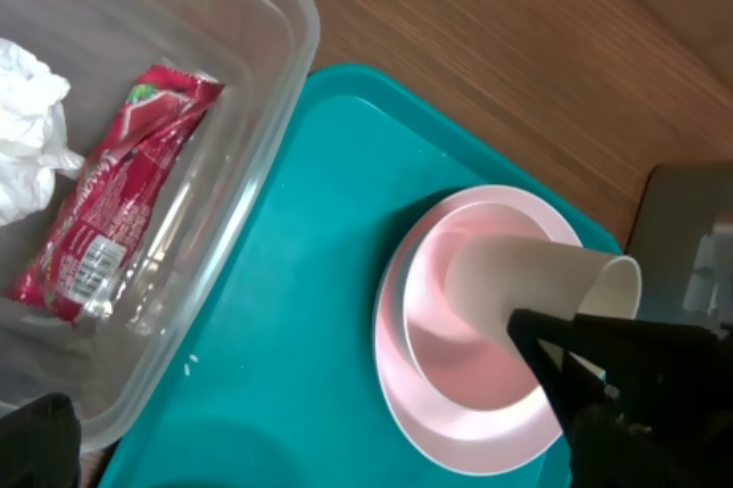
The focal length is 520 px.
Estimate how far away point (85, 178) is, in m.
0.23
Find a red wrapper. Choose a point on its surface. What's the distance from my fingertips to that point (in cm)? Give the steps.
Where the fingertips would meet: at (322, 423), depth ≈ 9.5 cm
Red wrapper: at (94, 236), depth ≈ 24.2 cm
Ahead = object depth - fingertip depth = 24.2 - 9.5 = 14.7 cm
Right of the fingertips ≈ -10.9 cm
Down from the fingertips ≈ -3.6 cm
Total distance = √(ahead² + right² + down²) = √(14.7² + (-10.9)² + (-3.6)²) = 18.7 cm
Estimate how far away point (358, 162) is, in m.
0.32
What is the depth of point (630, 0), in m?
0.43
